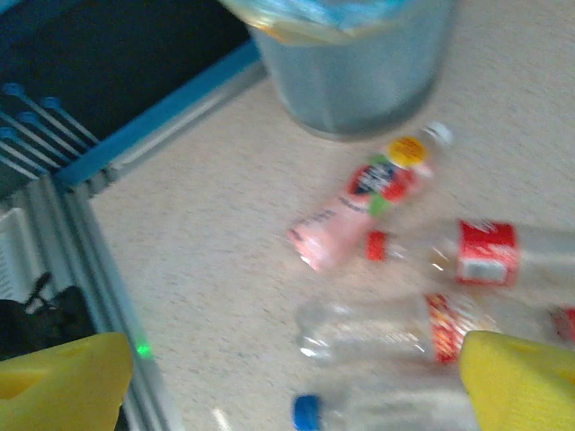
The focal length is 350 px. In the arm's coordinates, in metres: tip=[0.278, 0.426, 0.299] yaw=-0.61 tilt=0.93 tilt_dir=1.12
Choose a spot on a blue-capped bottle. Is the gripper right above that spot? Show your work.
Blue-capped bottle: at (307, 412)
Going straight down, the gripper lands at: (352, 379)
Gap right in the picture ≈ -0.038 m
Gap up in the picture ≈ -0.026 m
Picture right, in the arm's axes = (cos(yaw), sin(yaw)) = (cos(-0.61), sin(-0.61)) = (0.820, -0.573)
Picture up, in the arm's axes = (-sin(yaw), cos(yaw)) = (0.573, 0.820)
Move = gap right · picture right + gap up · picture up = -0.038 · (0.820, -0.573) + (-0.026) · (0.573, 0.820) = (-0.046, 0.000) m
Target = tip + move = (0.278, 0.426) + (-0.046, 0.000) = (0.232, 0.426) m
Distance to move = √((-0.046)² + 0.000²) = 0.046 m
Lined up (within 0.02 m)? 0.046 ≥ 0.02, so no
